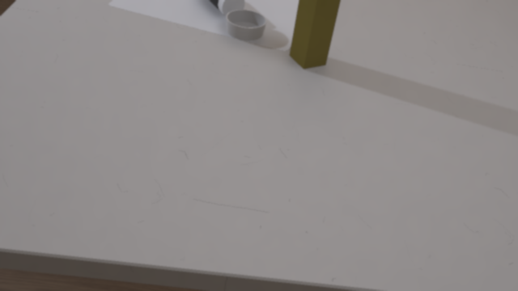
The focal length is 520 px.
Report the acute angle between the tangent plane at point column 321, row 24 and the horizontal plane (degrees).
90
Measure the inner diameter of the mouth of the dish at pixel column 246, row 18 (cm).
6.3
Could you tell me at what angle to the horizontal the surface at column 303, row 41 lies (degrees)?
90
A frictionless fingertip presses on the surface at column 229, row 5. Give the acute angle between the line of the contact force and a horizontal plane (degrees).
0
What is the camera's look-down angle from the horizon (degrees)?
39
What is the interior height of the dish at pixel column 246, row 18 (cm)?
2.0
